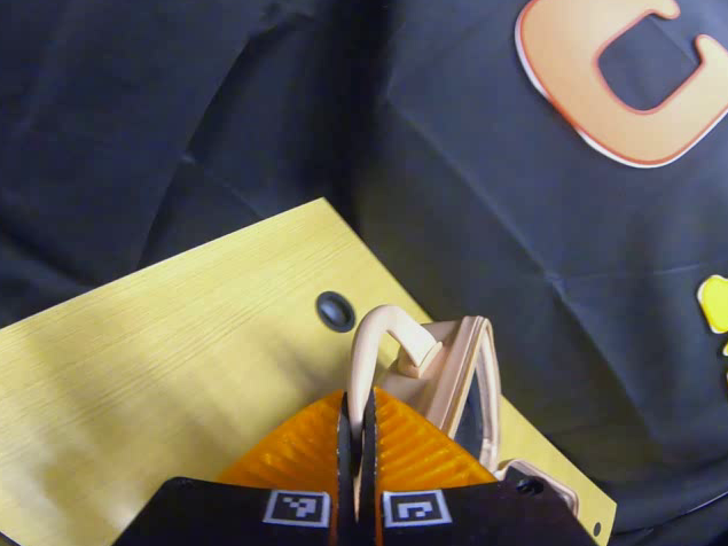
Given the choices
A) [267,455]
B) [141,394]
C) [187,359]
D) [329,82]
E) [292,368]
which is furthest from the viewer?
[329,82]

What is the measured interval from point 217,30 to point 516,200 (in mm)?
418

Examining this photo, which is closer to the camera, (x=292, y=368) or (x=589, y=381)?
(x=292, y=368)

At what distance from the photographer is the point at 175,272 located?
284 millimetres

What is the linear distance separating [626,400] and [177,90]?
0.807 metres

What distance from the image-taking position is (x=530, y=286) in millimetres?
418

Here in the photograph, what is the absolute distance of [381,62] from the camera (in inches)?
14.17

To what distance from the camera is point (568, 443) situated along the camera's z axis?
0.504m

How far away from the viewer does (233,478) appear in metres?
0.078

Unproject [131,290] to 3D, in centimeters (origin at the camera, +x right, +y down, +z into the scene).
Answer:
(-18.3, 2.1, 24.6)

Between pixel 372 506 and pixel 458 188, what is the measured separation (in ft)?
1.276

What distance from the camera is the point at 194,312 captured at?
0.907 ft

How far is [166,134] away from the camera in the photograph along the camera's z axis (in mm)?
409

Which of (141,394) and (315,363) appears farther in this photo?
(315,363)

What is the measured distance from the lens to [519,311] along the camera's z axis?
0.438 meters

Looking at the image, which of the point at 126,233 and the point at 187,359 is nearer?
the point at 187,359

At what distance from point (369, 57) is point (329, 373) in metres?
0.401

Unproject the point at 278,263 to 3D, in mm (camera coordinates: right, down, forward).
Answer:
(-90, -11, 375)

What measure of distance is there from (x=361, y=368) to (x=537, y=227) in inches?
13.14

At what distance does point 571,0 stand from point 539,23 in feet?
0.195

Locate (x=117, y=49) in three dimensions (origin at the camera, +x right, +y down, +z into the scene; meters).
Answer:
(-0.283, -0.274, 0.262)

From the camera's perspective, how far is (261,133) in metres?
0.474

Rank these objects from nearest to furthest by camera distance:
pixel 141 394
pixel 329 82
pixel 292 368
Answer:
1. pixel 141 394
2. pixel 292 368
3. pixel 329 82
